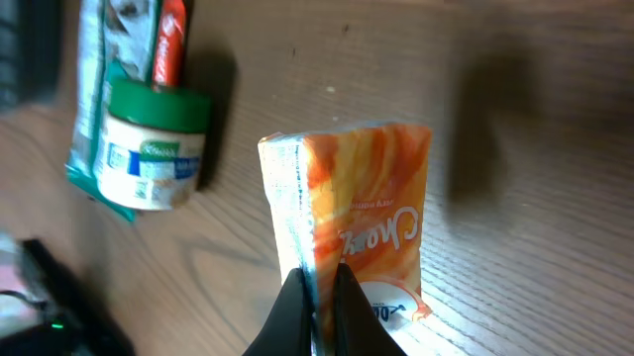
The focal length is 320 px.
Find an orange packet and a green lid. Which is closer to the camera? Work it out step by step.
Orange packet: at (170, 36), depth ≈ 25.7 cm
Green lid: at (168, 109), depth ≈ 20.6 cm
Compare the depths: 20.6 < 25.7
Answer: green lid
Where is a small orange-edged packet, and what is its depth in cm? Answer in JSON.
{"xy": [344, 176], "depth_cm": 8.1}
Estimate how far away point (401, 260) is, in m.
0.105
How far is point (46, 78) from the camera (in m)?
0.392
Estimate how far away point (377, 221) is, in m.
0.097
